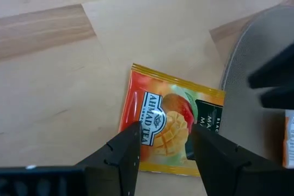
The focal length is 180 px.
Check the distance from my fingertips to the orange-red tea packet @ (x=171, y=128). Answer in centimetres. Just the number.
0.4
